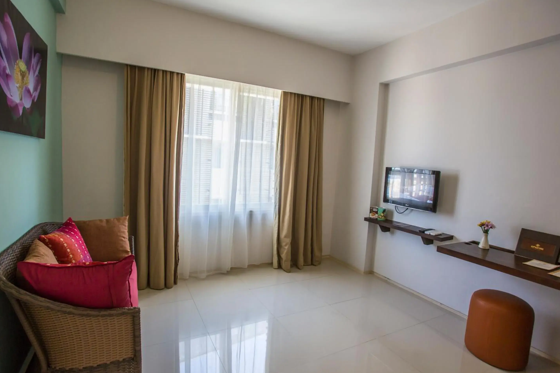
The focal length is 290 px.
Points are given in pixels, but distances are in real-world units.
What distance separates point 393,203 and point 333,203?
1049 mm

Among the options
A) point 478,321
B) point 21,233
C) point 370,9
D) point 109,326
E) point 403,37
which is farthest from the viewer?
point 403,37

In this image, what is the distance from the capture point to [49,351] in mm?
1372

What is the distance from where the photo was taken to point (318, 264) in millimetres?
3920

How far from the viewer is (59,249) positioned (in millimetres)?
1644

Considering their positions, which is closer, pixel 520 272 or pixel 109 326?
pixel 109 326

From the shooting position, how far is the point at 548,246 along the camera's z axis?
7.00 ft

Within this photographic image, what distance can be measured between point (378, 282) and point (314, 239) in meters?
0.95

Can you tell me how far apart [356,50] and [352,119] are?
86cm

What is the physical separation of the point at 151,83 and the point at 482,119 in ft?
10.2

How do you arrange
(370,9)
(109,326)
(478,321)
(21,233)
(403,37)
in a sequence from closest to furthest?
(109,326) → (21,233) → (478,321) → (370,9) → (403,37)

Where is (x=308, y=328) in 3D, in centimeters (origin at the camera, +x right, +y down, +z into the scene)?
(23, 118, 238)

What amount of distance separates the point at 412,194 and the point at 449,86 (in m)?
1.12

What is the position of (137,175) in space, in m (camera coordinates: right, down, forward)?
(-1.40, -0.11, 2.81)

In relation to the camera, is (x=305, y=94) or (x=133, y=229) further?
(x=305, y=94)

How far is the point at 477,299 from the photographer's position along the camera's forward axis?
7.17ft

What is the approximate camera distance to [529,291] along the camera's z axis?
2273mm

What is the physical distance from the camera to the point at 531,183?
2.28 metres

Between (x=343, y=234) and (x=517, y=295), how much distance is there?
1957mm

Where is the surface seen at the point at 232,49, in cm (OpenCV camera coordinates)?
(-51, -148, 306)

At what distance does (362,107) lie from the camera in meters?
3.71

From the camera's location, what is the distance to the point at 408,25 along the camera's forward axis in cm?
289

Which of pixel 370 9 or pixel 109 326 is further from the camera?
pixel 370 9
